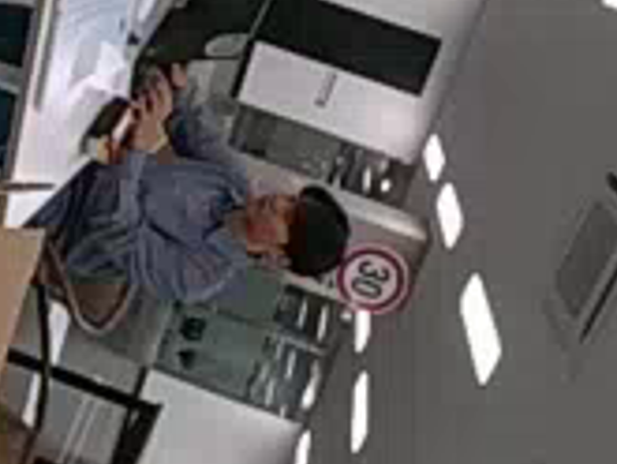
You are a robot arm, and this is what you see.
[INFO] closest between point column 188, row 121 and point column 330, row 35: point column 188, row 121
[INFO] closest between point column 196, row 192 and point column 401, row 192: point column 196, row 192
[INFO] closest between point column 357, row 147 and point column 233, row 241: point column 233, row 241
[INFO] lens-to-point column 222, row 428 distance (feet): 30.5
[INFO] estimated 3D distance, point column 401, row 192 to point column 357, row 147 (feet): 2.2
